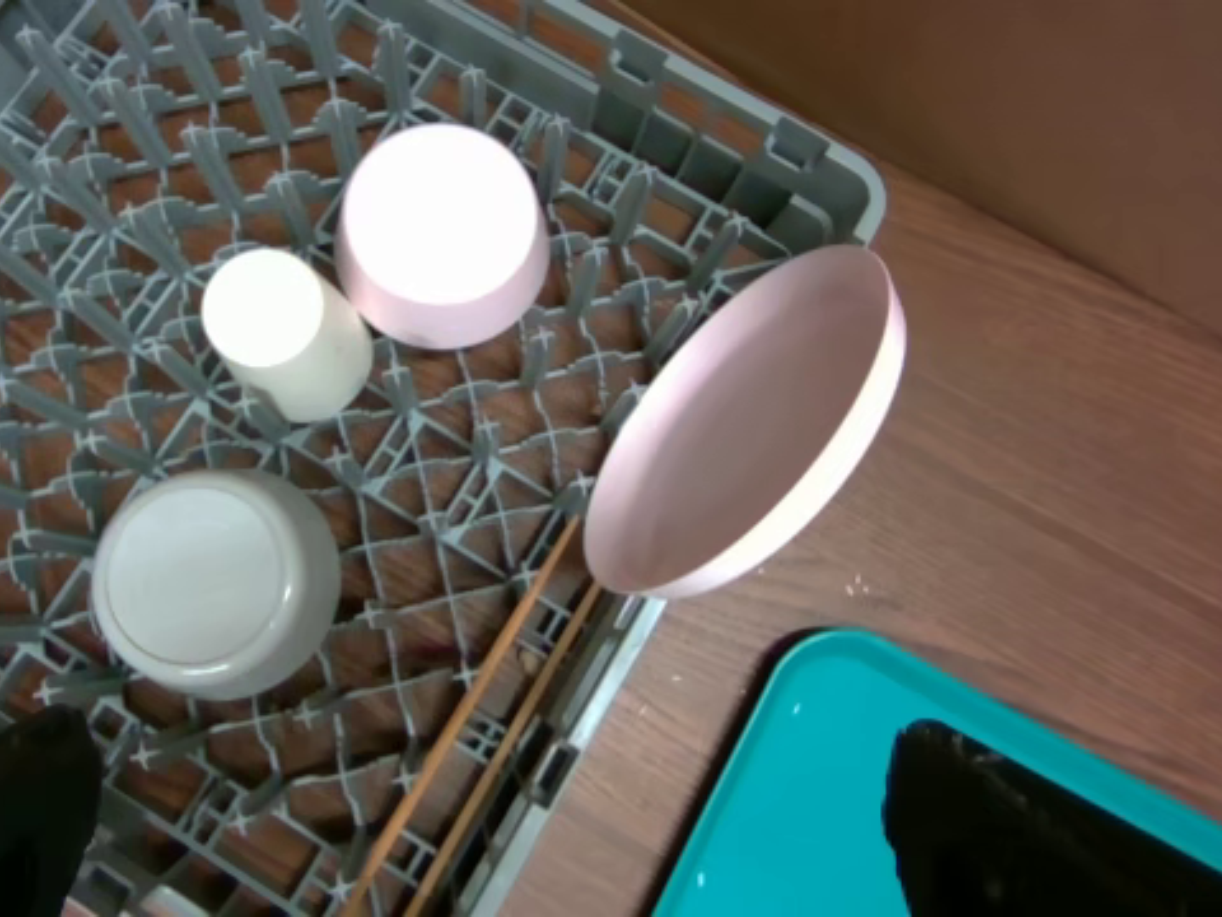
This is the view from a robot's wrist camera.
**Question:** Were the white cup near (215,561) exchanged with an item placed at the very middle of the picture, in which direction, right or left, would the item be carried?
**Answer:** left

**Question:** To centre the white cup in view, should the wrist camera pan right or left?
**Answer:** left

